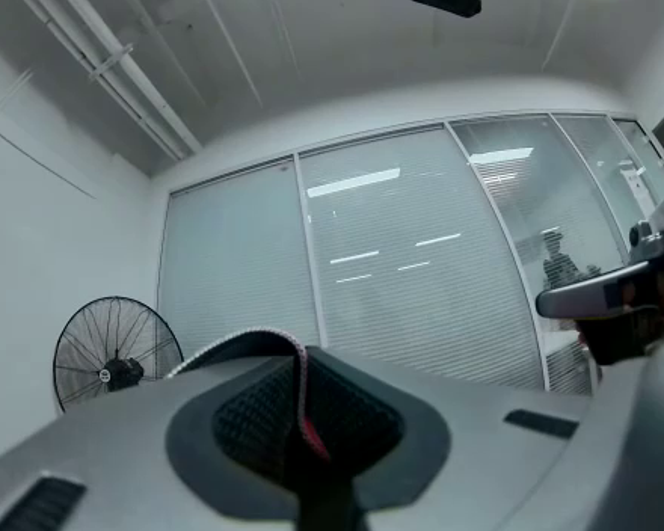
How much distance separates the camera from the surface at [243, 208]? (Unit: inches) 51 inches.
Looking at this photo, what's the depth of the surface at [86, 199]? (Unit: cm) 86 centimeters.
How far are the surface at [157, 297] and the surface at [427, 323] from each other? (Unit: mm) 1529 millimeters.
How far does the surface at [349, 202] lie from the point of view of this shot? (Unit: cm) 125 centimeters.
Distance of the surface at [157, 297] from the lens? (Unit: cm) 117 centimeters.
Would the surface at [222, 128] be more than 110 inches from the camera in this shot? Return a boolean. False
